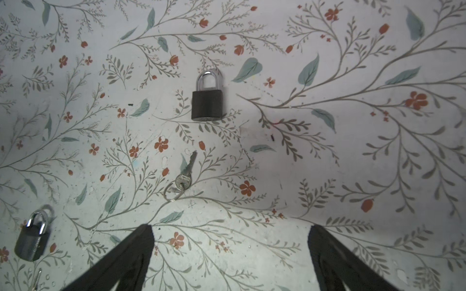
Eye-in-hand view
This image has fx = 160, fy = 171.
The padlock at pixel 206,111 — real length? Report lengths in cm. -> 5.3
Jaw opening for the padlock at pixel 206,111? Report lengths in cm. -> 3.2
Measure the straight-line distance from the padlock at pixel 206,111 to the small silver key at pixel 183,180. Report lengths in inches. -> 2.7
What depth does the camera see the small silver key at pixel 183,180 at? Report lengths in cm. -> 16.7
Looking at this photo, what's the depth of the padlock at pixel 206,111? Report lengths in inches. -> 6.5
